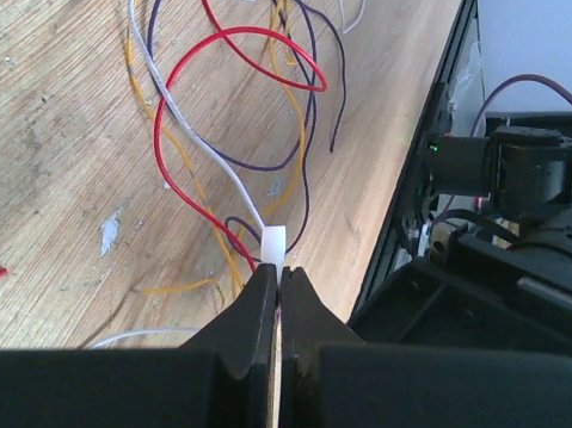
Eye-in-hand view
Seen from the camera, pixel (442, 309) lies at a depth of 21.6 centimeters.
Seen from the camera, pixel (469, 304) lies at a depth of 21.1 centimeters.
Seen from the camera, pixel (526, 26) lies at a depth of 67.0 centimeters.
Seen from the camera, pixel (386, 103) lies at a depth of 41.6 centimeters.
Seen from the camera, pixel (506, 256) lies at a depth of 21.8 centimeters.
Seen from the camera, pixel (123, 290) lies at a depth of 18.6 centimeters.
